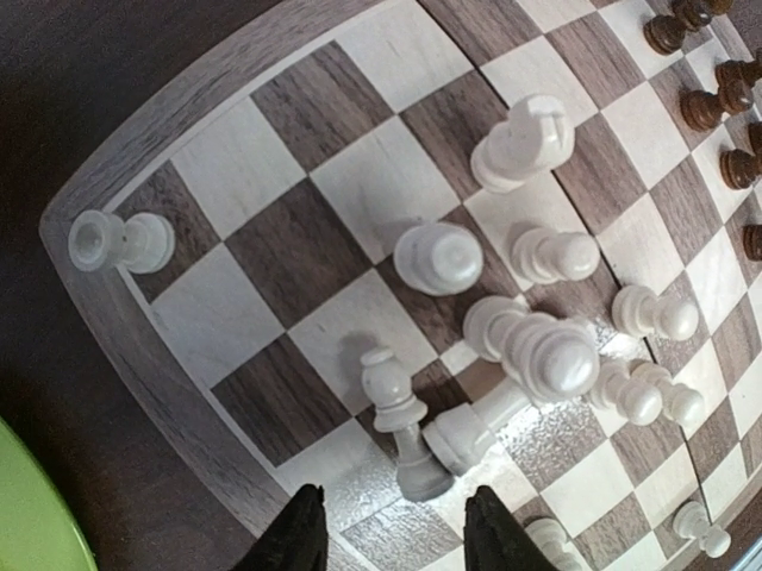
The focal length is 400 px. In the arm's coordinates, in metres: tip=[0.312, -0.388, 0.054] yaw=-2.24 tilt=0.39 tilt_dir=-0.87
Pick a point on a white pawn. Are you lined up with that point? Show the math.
White pawn: pixel (641, 314)
Going straight down, the gripper lands at: (393, 489)
Gap right in the image: about 0.072 m
Gap up in the image: about 0.047 m
Image right, in the arm's axes = (cos(yaw), sin(yaw)) = (cos(-2.24), sin(-2.24)) = (-0.620, -0.784)
Image up, in the arm's axes = (-sin(yaw), cos(yaw)) = (0.784, -0.620)
Move = gap right * image right + gap up * image up = 0.072 * (-0.620, -0.784) + 0.047 * (0.784, -0.620) = (-0.008, -0.086) m
Goal = tip + move = (0.312, -0.388) + (-0.008, -0.086) = (0.304, -0.474) m
Length of the move = sqrt((-0.008)^2 + (-0.086)^2) = 0.086 m
Lined up (within 0.02 m)? 0.086 >= 0.02, so no
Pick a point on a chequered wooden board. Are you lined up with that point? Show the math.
Chequered wooden board: pixel (289, 199)
Going straight down, the gripper lands at: (393, 489)
Gap right in the image: about -0.028 m
Gap up in the image: about 0.079 m
Image right, in the arm's axes = (cos(yaw), sin(yaw)) = (cos(-2.24), sin(-2.24)) = (-0.620, -0.784)
Image up, in the arm's axes = (-sin(yaw), cos(yaw)) = (0.784, -0.620)
Move = gap right * image right + gap up * image up = -0.028 * (-0.620, -0.784) + 0.079 * (0.784, -0.620) = (0.079, -0.027) m
Goal = tip + move = (0.312, -0.388) + (0.079, -0.027) = (0.391, -0.415) m
Length of the move = sqrt(0.079^2 + (-0.027)^2) = 0.083 m
Lined up (within 0.02 m)? 0.083 >= 0.02, so no
